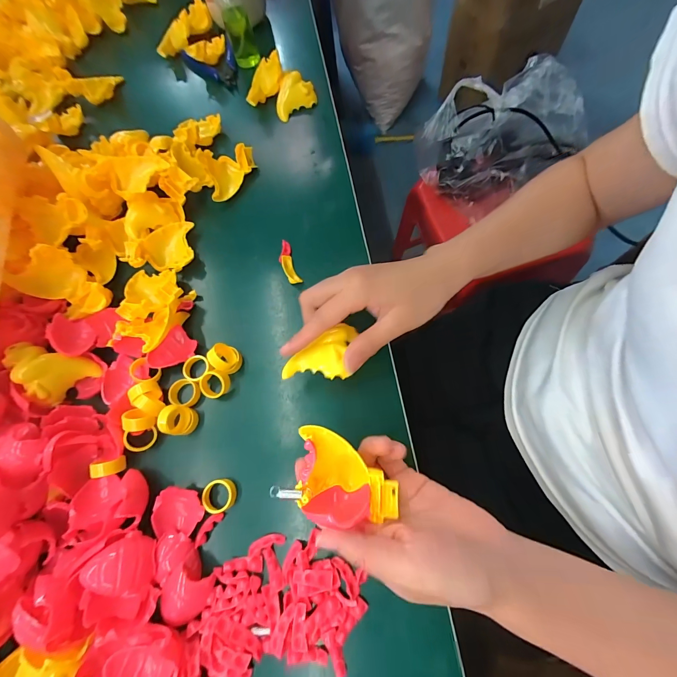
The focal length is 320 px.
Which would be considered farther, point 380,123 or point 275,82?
point 380,123

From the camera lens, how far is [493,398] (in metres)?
0.388

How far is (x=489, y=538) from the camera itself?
0.637 feet

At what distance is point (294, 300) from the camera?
325 mm

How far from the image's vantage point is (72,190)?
33.8cm

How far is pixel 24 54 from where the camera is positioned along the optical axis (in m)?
0.481

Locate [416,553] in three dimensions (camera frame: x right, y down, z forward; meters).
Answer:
(0.044, 0.120, 0.176)

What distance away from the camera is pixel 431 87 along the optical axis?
4.450 ft

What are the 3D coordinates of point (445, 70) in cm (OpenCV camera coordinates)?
(42.8, -107.3, 126.7)

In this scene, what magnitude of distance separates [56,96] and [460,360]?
2.199 ft

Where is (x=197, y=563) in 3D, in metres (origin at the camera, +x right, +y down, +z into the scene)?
(-0.111, 0.179, 0.251)

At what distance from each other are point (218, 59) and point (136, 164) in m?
0.253

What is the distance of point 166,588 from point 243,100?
1.798ft

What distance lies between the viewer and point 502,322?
15.87 inches

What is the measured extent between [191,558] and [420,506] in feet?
0.603

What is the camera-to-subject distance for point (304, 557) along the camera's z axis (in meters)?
0.243

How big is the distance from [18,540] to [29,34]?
707mm

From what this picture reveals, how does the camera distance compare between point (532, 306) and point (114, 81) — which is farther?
point (114, 81)

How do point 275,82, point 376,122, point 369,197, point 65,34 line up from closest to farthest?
1. point 275,82
2. point 65,34
3. point 369,197
4. point 376,122

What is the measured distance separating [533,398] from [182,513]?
1.114ft

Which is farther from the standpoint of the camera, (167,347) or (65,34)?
(65,34)

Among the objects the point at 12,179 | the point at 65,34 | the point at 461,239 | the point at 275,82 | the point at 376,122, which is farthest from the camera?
the point at 376,122

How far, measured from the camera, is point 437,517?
0.672 feet
